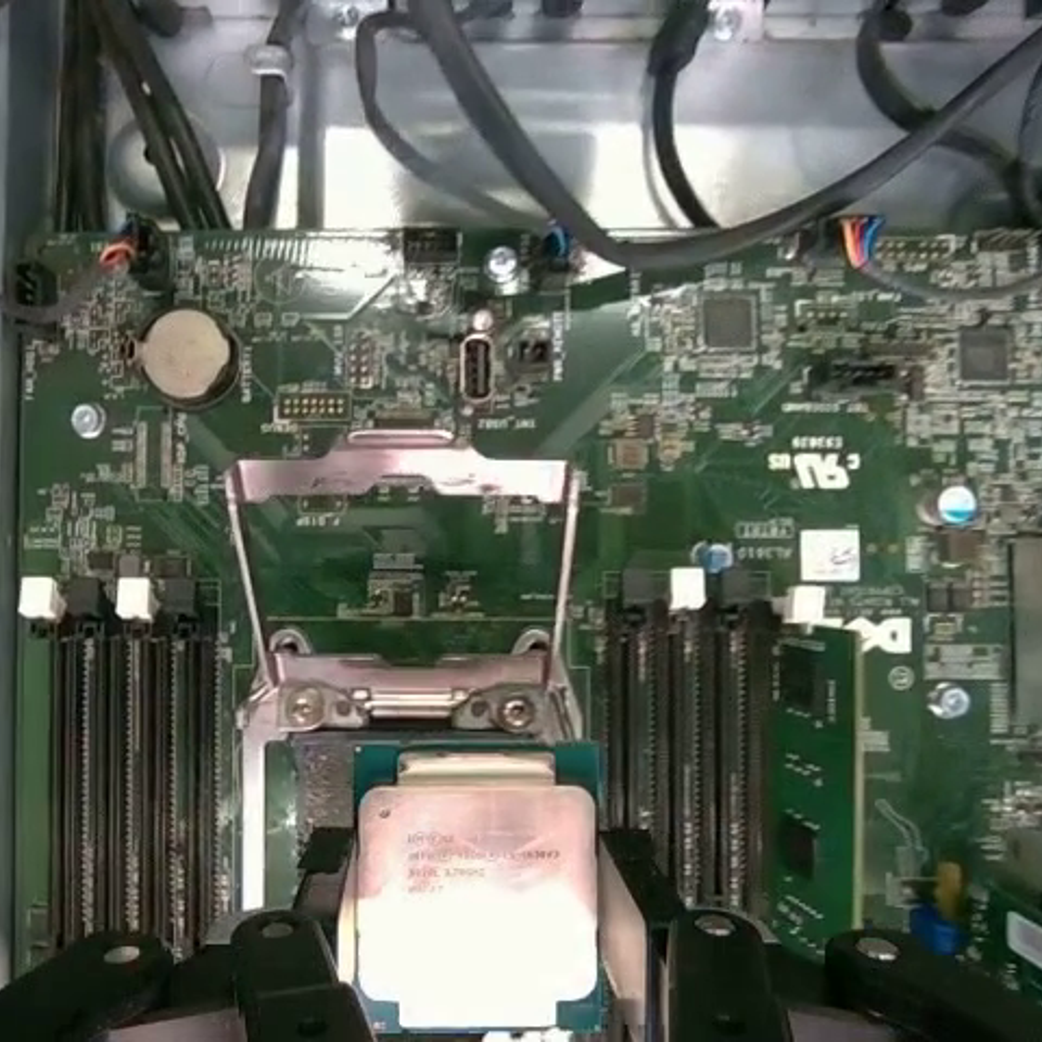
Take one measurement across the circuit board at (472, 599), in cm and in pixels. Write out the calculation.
Actual size ≈ 20.7 cm
Edges: (68, 599), (1010, 599)
Apparent size = 1010 - 68 = 942 px
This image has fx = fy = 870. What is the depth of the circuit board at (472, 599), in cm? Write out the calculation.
Distance = focal length · actual size / apparent size = 870 · 20.7 / 942 = 19.1 cm
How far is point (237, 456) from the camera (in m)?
0.195
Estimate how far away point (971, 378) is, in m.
0.194
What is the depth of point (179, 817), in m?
0.192
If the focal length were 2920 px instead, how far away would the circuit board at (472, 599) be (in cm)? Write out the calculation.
Distance = focal length · actual size / apparent size = 2920 · 20.7 / 942 = 64.2 cm
